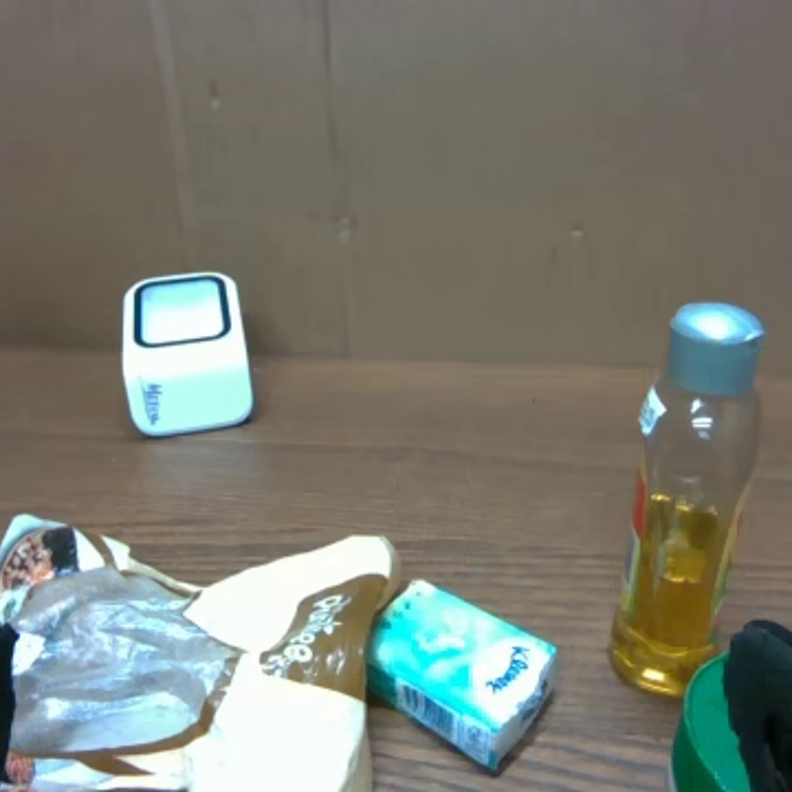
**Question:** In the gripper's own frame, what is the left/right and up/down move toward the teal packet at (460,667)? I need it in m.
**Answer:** Right 0.029 metres / down 0.154 metres

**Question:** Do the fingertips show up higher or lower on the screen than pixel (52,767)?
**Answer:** Higher

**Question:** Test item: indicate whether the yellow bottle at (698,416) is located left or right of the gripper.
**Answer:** Right

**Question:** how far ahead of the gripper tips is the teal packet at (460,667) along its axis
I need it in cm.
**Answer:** 14.9 centimetres

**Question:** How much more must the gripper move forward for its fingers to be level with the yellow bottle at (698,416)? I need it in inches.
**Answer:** 6.4 inches

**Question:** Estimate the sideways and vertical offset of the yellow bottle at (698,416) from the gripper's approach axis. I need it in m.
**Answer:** Right 0.113 metres / down 0.045 metres

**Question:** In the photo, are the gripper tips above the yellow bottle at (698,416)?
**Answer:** No

